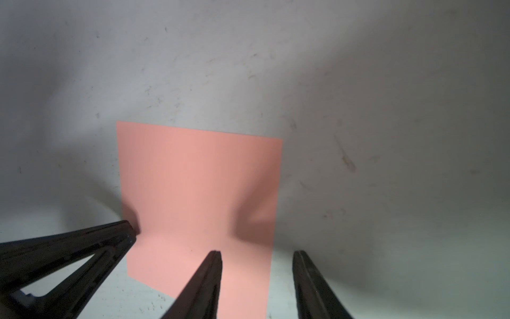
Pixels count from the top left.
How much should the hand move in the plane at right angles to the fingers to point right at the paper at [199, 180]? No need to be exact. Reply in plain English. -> The gripper is lined up with the paper at [199, 180] once it moves 4 centimetres to the left and 3 centimetres up.
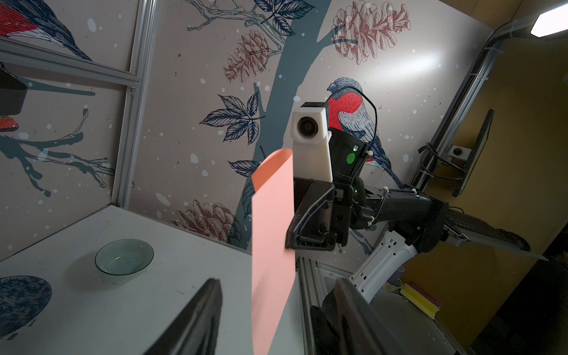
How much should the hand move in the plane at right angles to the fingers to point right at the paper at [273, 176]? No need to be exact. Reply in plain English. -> The gripper is lined up with the paper at [273, 176] once it moves 0 centimetres to the left and 4 centimetres up.
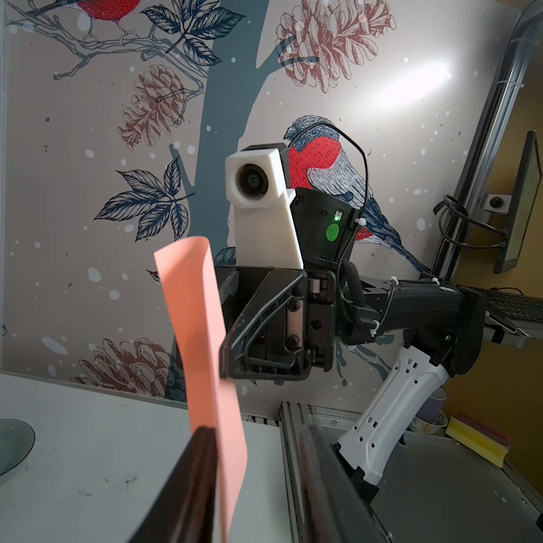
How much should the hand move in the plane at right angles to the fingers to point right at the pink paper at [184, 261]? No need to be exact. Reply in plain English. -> The gripper is lined up with the pink paper at [184, 261] once it moves 3 centimetres to the left and 4 centimetres up.
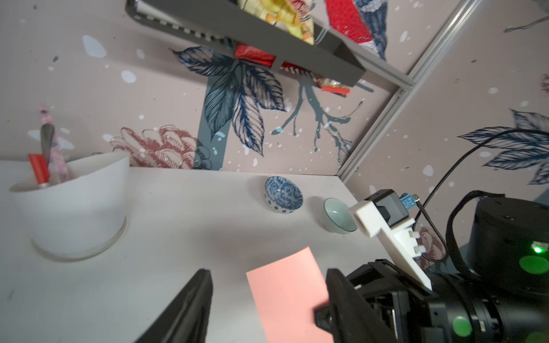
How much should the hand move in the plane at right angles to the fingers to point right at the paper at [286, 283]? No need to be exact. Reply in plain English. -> The gripper is lined up with the paper at [286, 283] once it moves 2 centimetres to the right and 11 centimetres down.
